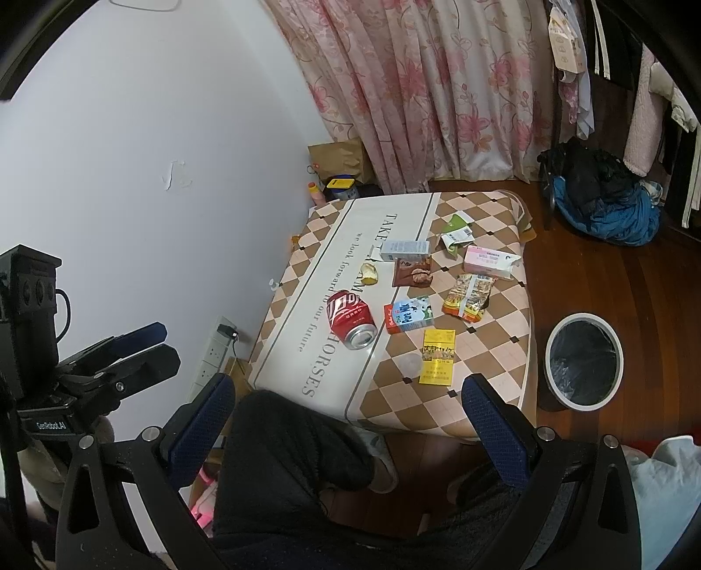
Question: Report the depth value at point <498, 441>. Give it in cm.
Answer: The depth is 7.6 cm.

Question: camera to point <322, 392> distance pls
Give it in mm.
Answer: That's 488 mm.

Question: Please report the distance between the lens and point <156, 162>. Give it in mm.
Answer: Depth: 597 mm.

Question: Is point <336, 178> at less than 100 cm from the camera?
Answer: Nope

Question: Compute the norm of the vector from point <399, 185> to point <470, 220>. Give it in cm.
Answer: Roughly 71.2 cm in a straight line.

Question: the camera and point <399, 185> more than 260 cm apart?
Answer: Nope

